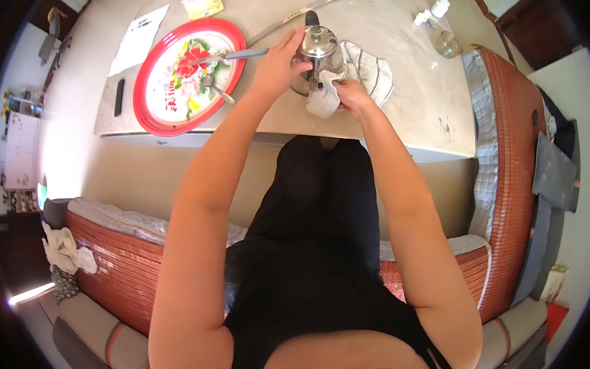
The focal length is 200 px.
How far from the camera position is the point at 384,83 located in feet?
1.385

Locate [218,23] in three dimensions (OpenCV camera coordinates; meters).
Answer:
(-0.219, -0.444, 0.405)

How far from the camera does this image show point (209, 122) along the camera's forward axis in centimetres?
44.1

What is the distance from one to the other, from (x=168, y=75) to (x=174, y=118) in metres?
0.156

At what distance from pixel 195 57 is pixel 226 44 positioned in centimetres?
10.0

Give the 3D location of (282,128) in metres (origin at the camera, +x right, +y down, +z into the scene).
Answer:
(-0.032, -0.142, 0.508)

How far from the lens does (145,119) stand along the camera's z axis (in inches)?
17.44

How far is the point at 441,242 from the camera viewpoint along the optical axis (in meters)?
0.234

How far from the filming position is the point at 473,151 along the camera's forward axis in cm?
44.6

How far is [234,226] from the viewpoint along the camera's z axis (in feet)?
2.390

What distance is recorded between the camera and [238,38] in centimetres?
43.0

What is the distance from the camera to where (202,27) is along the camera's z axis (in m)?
0.415

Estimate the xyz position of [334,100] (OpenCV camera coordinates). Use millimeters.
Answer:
(78, -168, 378)

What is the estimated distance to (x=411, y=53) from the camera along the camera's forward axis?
45.1cm
